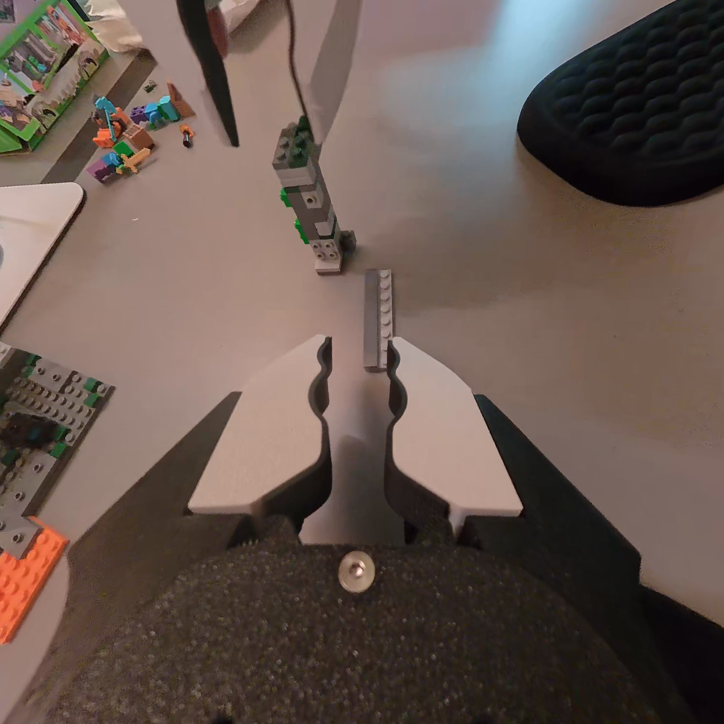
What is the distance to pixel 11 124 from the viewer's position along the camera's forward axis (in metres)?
0.32

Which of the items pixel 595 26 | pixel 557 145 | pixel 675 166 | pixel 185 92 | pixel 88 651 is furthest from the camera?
pixel 595 26

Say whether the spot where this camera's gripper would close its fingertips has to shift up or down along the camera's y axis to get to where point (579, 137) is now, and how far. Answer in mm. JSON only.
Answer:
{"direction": "up", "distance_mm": 122}

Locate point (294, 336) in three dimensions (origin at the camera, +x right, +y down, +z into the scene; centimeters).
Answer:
(-4.1, -1.6, 18.7)

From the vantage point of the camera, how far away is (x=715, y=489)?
0.12 m

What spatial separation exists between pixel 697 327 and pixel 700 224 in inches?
2.51

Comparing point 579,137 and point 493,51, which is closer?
point 579,137

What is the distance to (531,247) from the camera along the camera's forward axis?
0.18 m

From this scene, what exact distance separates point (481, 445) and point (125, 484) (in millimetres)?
195

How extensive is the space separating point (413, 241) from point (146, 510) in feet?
0.62

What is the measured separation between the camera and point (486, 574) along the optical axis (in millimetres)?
49

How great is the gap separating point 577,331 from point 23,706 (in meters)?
0.20

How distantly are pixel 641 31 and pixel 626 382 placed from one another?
0.770 ft

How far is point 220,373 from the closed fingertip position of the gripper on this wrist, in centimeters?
9.7

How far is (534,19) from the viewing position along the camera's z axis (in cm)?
25.5

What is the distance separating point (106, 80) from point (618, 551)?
64.6 cm

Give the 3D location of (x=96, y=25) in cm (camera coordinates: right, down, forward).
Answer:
(-33.2, -42.1, 38.0)

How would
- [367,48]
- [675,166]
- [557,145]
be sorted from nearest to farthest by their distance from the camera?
[675,166]
[557,145]
[367,48]

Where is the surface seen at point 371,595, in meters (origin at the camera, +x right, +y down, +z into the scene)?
(0.002, 0.036, 0.046)

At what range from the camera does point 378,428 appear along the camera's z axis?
15.6 centimetres

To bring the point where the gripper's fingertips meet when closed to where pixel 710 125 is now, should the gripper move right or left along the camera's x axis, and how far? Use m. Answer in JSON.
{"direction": "right", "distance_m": 0.186}

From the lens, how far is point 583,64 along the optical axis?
7.68 inches

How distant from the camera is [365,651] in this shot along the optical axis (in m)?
0.04

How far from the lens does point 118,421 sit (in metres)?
0.19

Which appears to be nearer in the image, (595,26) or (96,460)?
(96,460)

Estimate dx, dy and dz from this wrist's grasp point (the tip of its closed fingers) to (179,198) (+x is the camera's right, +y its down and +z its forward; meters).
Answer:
(-0.154, -0.131, 0.115)
